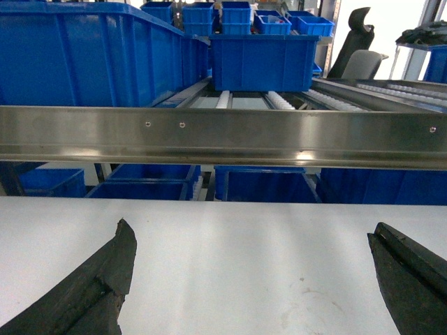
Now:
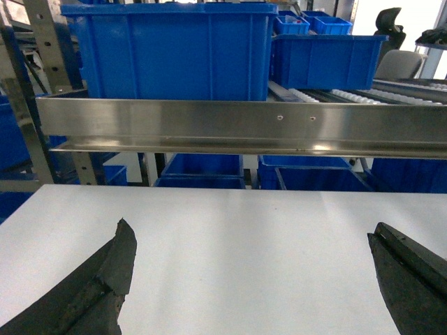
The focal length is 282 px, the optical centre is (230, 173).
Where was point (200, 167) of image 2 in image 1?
[160, 170]
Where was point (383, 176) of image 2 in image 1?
[329, 180]
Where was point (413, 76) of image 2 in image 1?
[372, 77]
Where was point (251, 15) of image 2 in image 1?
[99, 15]
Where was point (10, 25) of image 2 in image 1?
out of view
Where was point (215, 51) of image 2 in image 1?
[70, 54]
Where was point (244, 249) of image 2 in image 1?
hidden
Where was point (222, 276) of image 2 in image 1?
hidden
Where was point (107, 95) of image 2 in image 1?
out of view
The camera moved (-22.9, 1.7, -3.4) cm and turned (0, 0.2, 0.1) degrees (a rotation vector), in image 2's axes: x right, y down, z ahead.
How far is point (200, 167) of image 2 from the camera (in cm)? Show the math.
In image 1: (160, 170)
Lens distortion: small
Corrected for the turn = (160, 170) rotated by (0, -0.2, -0.1) degrees = (159, 170)
Shift in x = 159 − 200 = -41 px
Pixels from centre = 159 − 230 = -71 px
Depth = (focal length × move right − pixels from centre × move ahead) / shift = (282 × (-22.9) − (-71) × (-3.4)) / (-41) = (-6457.8 − 241.4) / (-41) = -6699.2 / (-41) = 163.4 cm
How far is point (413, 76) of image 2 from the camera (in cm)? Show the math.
In image 1: (372, 77)
Lens distortion: small
Corrected for the turn = (372, 77) rotated by (0, -0.2, -0.1) degrees = (371, 77)
Shift in x = 371 − 413 = -42 px
Pixels from centre = 371 − 230 = 141 px
Depth = (focal length × move right − pixels from centre × move ahead) / shift = (282 × (-22.9) − 141 × (-3.4)) / (-42) = (-6457.8 − (-479.4)) / (-42) = -5978.4 / (-42) = 142.3 cm
